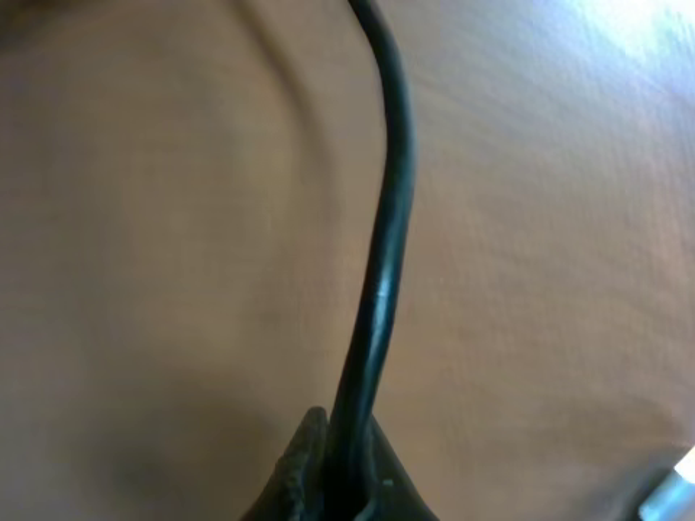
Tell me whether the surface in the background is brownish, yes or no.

Yes, the background surface is brownish.

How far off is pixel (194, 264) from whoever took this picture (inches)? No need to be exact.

7

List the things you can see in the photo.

black cable, dark gripper jaws, brown surface, white-and-blue object at the edge

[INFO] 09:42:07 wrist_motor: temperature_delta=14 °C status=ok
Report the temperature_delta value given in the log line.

The temperature_delta value is 14 °C.

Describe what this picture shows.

A slightly curved black cable rises from between dark gripper jaws at the bottom, in front of a blurry brown surface with a bright glare in the upper right corner.

